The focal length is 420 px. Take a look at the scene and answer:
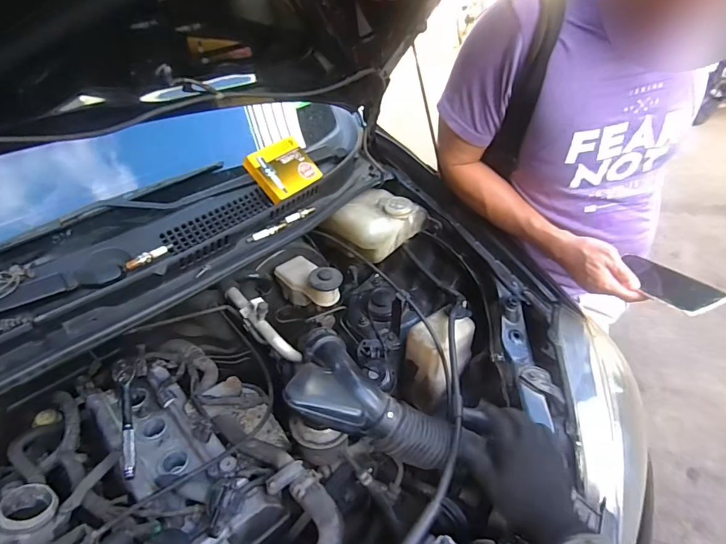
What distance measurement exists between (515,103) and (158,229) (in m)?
0.593

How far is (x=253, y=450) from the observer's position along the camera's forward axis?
0.655 m

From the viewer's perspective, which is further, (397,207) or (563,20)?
(397,207)

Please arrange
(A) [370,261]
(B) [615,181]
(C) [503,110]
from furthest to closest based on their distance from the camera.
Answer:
(A) [370,261], (B) [615,181], (C) [503,110]

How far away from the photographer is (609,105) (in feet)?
2.064

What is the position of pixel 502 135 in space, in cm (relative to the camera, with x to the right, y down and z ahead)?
(23.9, -23.4, 71.6)

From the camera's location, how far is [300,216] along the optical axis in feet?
2.340

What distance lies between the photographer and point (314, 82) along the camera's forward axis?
26.90 inches

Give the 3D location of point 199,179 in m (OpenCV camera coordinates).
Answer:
(-0.275, -0.156, 0.703)

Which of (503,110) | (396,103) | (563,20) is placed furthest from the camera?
(396,103)

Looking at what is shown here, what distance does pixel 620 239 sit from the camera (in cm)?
76.2

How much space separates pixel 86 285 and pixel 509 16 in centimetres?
67.4

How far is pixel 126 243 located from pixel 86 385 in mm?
292

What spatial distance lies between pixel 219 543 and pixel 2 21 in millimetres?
599

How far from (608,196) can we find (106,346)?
983 millimetres

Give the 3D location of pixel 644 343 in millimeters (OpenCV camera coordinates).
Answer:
(1284, 325, 1910)

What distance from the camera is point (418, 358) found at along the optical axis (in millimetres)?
787

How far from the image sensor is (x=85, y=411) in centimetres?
68.9

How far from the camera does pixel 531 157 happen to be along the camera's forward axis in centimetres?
68.6

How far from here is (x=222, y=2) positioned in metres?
0.875

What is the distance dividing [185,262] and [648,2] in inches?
28.58

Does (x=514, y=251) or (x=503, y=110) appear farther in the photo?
(x=514, y=251)

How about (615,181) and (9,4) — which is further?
(615,181)
